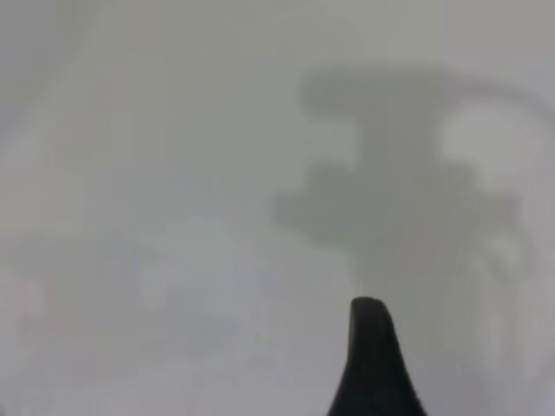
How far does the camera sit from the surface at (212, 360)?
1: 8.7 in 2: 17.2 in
2: 17.2 in
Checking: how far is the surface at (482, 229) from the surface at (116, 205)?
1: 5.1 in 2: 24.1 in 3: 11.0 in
3: 11.0 in
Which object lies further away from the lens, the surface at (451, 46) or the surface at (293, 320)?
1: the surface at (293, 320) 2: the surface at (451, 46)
1: the surface at (293, 320)
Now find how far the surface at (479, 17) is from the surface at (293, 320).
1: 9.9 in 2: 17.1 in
1: 9.9 in
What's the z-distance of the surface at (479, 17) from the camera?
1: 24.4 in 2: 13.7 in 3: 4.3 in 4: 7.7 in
2: 13.7 in
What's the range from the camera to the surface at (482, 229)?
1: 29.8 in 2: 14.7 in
2: 14.7 in
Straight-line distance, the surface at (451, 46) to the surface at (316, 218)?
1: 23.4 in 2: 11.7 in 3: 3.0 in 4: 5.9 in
4: 5.9 in
